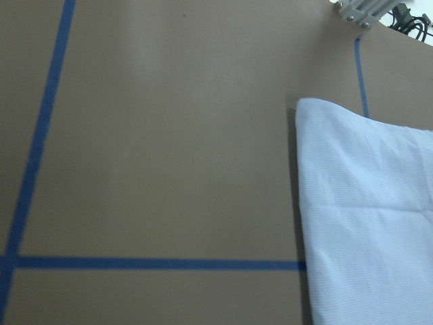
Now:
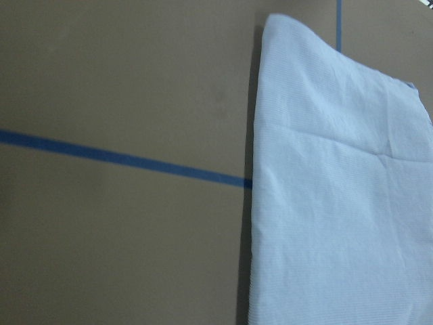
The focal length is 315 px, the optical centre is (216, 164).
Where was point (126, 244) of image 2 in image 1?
out of view
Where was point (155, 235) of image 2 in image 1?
out of view
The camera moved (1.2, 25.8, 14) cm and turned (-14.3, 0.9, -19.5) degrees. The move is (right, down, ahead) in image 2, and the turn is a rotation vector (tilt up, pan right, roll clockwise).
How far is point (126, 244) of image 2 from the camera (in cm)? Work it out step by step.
Same point in image 1: out of view, so can't triangulate
Depth ≈ 21.3 cm
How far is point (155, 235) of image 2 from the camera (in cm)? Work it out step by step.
Same point in image 1: out of view, so can't triangulate
Depth ≈ 22.3 cm
